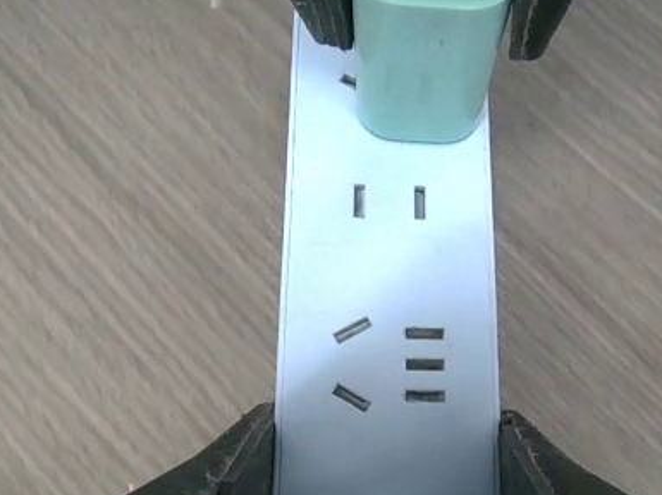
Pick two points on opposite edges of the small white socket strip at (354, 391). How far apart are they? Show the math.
True size ≈ 4.2 cm
Edges: (277, 391), (497, 391)
Size in the image = 497 − 277 = 220 px
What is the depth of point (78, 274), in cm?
16.4
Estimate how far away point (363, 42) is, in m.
0.116
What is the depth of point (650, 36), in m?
0.193
